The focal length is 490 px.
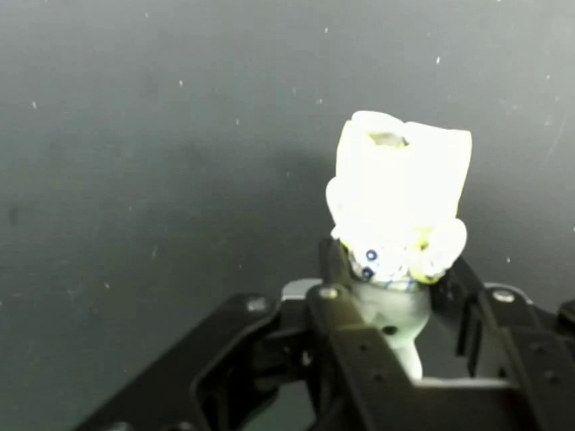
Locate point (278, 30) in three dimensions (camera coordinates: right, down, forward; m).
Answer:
(-0.004, -0.080, 0.212)

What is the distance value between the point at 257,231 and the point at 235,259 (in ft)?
0.060

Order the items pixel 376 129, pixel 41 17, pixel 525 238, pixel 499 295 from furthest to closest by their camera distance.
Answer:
pixel 525 238 → pixel 41 17 → pixel 376 129 → pixel 499 295

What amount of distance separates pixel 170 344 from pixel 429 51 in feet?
0.626

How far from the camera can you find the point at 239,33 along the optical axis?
0.697 feet

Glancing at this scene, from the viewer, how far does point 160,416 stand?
0.085 m

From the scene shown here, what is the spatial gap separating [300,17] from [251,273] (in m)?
0.121

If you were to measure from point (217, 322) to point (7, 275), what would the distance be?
0.594 feet

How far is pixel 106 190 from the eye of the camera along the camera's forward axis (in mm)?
233

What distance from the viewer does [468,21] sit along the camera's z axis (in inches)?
8.29

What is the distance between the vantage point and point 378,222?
0.509ft

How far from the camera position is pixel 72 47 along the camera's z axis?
0.704ft

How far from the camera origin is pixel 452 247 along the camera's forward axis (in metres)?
0.147

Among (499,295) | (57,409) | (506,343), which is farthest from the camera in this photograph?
(57,409)

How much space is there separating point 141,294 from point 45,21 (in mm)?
131

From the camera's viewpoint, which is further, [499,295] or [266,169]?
[266,169]

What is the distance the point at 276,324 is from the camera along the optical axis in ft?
0.391

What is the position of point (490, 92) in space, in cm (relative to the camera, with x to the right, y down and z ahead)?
(9.1, -5.6, 21.9)

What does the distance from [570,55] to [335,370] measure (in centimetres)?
19.5

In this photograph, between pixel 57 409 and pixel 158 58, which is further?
pixel 57 409

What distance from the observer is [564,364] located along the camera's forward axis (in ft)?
0.301

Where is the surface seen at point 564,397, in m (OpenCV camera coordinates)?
(0.047, 0.031, 0.082)

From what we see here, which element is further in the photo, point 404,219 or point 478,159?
point 478,159
